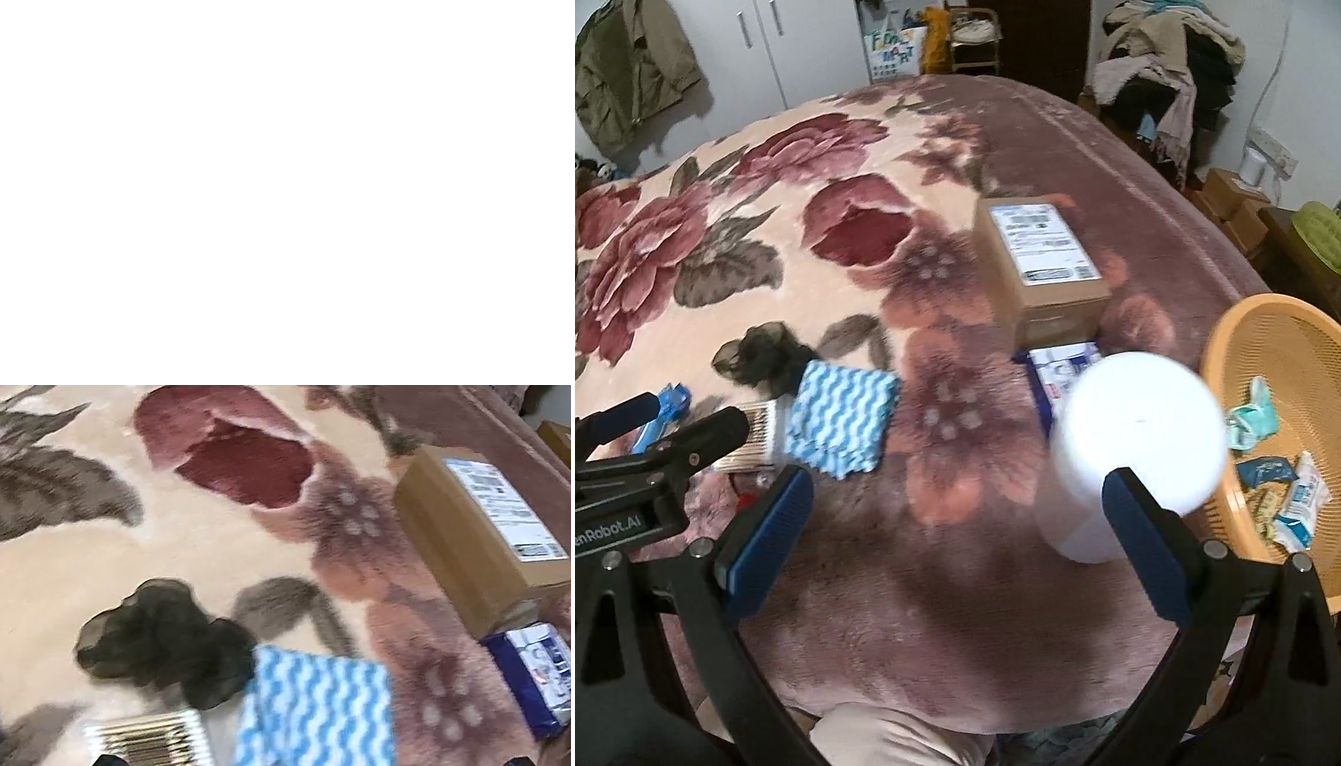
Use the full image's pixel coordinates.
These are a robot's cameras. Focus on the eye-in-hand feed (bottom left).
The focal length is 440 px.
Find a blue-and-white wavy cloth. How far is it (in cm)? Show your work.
Pixel: (314, 732)
Endpoints: (239, 722), (394, 745)
Span in pixels = √((394 - 239)² + (745 - 722)²) = 157 px
True span ≈ 9.6 cm
Depth = focal length × true span / span in pixels = 440 × 9.6 / 157 = 26.9 cm
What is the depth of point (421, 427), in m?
0.51
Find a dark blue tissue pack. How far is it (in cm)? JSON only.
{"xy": [543, 676], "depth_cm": 32.8}
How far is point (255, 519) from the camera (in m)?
0.35
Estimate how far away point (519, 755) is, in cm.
30.1
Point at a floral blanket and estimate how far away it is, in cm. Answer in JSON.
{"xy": [25, 461], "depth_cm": 34.6}
